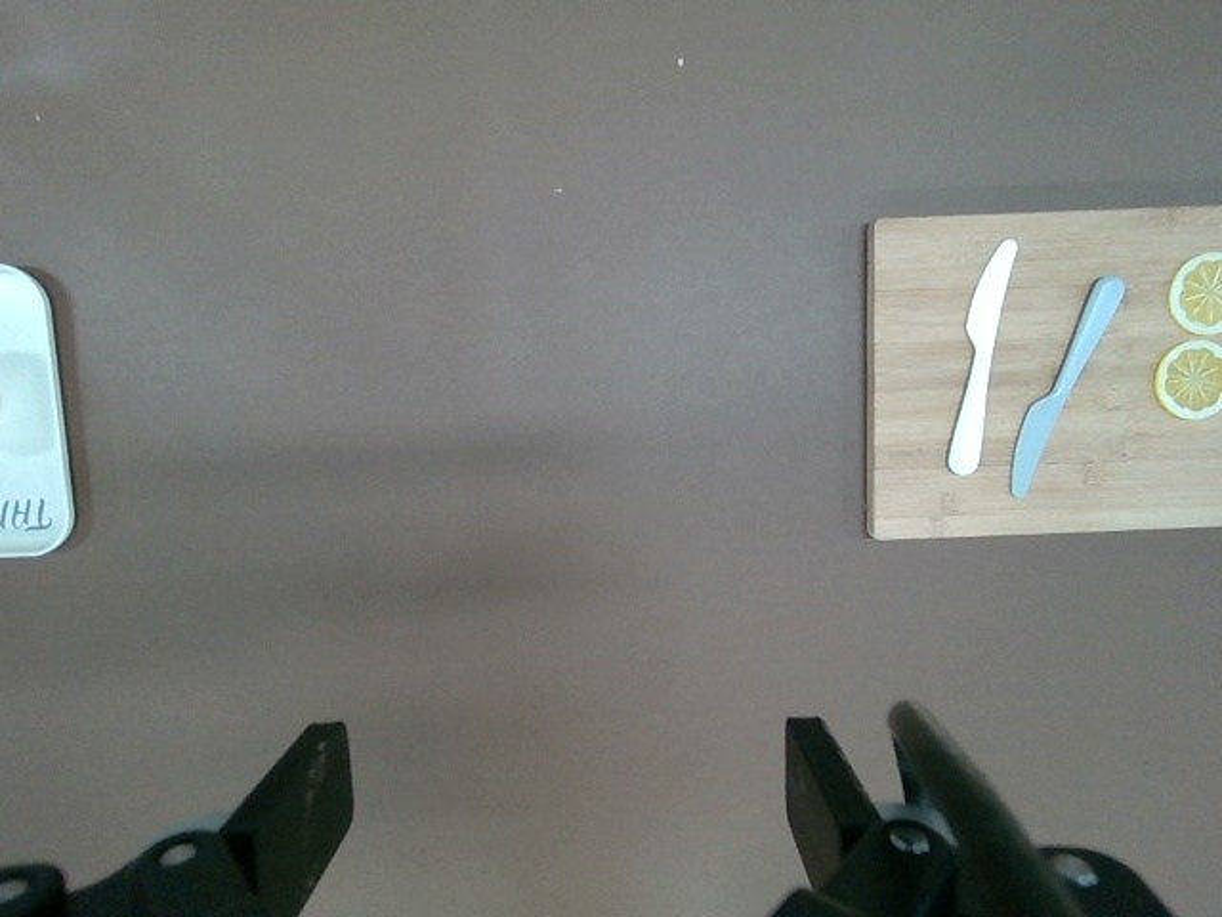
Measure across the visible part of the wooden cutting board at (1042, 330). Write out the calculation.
Physical size ~ 23.7 cm
Opposite edges: (1039, 214), (1049, 531)
Size in the image = sqrt((1049 - 1039)**2 + (531 - 214)**2) = 317 px
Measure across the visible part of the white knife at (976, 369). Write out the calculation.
Physical size ~ 17.1 cm
Opposite edges: (958, 474), (999, 245)
Size in the image = sqrt((999 - 958)**2 + (474 - 245)**2) = 233 px
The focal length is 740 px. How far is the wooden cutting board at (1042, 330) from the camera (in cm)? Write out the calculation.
Distance = focal length * physical size / size in the image = 740 * 23.7 / 317 = 55.3 cm
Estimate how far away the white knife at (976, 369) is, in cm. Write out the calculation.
Distance = focal length * physical size / size in the image = 740 * 17.1 / 233 = 54.3 cm
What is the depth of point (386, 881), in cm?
61.1
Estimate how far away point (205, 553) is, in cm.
57.7
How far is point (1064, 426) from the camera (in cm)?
55.4
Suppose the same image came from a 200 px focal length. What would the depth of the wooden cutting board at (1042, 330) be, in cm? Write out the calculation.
Distance = focal length * physical size / size in the image = 200 * 23.7 / 317 = 15.0 cm
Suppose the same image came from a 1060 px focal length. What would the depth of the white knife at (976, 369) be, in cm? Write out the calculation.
Distance = focal length * physical size / size in the image = 1060 * 17.1 / 233 = 77.8 cm
